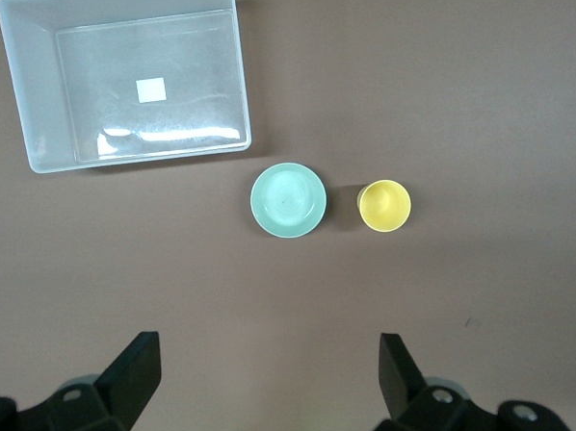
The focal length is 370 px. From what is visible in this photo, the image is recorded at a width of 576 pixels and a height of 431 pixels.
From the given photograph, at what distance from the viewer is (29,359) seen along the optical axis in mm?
682

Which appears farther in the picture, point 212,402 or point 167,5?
point 212,402

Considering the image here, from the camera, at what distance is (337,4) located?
58.9 cm

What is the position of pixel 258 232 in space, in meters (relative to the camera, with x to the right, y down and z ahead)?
(-0.050, 0.029, 0.644)

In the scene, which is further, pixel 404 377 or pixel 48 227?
pixel 48 227

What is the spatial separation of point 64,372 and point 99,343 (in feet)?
0.30

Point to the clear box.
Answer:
(26, 95)

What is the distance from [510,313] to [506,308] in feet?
0.04

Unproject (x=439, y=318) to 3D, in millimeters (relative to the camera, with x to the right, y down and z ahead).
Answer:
(270, 184, 659)

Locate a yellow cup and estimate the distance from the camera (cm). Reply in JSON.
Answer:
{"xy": [384, 205], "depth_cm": 58.7}

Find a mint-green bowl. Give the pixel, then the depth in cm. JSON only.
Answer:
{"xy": [287, 199], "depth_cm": 63.3}

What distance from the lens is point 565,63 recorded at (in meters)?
0.59

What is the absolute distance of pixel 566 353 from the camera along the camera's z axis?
664 millimetres

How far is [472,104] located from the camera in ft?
1.99

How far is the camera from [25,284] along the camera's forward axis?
66.2 centimetres

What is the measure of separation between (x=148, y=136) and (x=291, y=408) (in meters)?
0.55

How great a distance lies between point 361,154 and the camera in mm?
622

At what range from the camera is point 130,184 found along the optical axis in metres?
0.64

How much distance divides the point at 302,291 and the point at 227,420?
0.948ft

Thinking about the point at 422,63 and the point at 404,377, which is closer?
the point at 404,377
